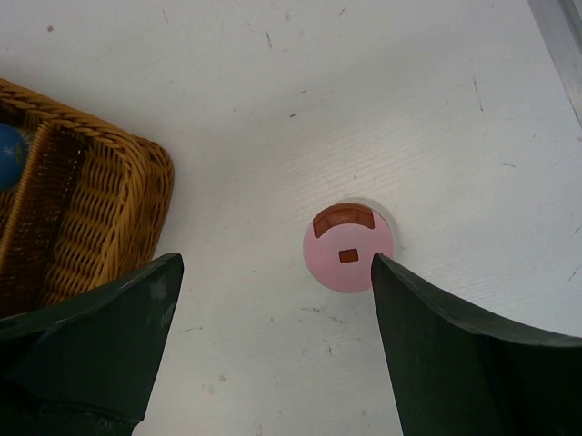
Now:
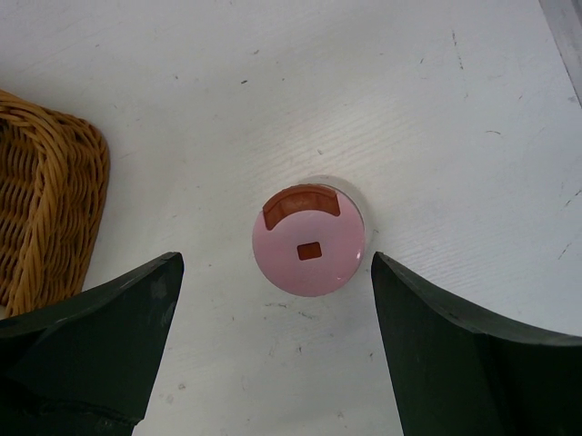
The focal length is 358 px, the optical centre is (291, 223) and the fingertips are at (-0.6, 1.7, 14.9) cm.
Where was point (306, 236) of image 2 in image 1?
[347, 244]
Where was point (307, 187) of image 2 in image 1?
[349, 205]
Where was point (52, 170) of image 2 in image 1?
[135, 183]
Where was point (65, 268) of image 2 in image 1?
[132, 266]
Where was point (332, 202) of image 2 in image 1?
[368, 217]
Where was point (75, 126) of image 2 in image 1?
[149, 148]
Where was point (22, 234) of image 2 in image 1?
[101, 239]
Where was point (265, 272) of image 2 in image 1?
[312, 272]
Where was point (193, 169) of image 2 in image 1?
[244, 188]
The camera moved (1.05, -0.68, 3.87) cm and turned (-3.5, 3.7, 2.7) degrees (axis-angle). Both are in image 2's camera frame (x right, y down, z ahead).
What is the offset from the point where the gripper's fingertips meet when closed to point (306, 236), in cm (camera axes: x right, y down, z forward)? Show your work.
In image 1: (347, 244)
Lens distortion: small
Corrected for the turn = (347, 244) rotated by (3.5, -3.7, -2.7) degrees = (324, 220)
Disparity in x = 324 - 306 = 18 px
Pixels from centre = 324 - 291 = 33 px
Depth = (focal length · move right - pixels from centre · move ahead) / disparity = (358 · 1.05 - 33 · 3.87) / 18 = (375.9 - 127.71) / 18 = 248.19 / 18 = 13.8 cm
Right of the camera = (x - centre x) · depth / focal length = (306 - 291) · 13.8 / 358 = 0.6 cm
Down from the camera = (y - centre y) · depth / focal length = (236 - 223) · 13.8 / 358 = 0.5 cm
From the fingertips = (right, down, depth) - fingertips = (0.6, 0.5, 13.8) - (-0.6, 1.7, 14.9) = (1.2, -1.2, -1.1) cm
Between the fingers? maybe
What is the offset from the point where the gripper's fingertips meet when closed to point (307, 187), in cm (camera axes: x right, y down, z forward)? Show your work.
In image 1: (349, 205)
Lens distortion: small
Corrected for the turn = (349, 205) rotated by (3.5, -3.7, -2.7) degrees = (324, 181)
Disparity in x = 324 - 307 = 17 px
Pixels from centre = 324 - 291 = 33 px
Depth = (focal length · move right - pixels from centre · move ahead) / disparity = (358 · 1.05 - 33 · 3.87) / 17 = (375.9 - 127.71) / 17 = 248.19 / 17 = 14.6 cm
Right of the camera = (x - centre x) · depth / focal length = (307 - 291) · 14.6 / 358 = 0.7 cm
Down from the camera = (y - centre y) · depth / focal length = (187 - 223) · 14.6 / 358 = -1.5 cm
From the fingertips = (right, down, depth) - fingertips = (0.7, -1.5, 14.6) - (-0.6, 1.7, 14.9) = (1.3, -3.2, -0.3) cm
Between the fingers? no
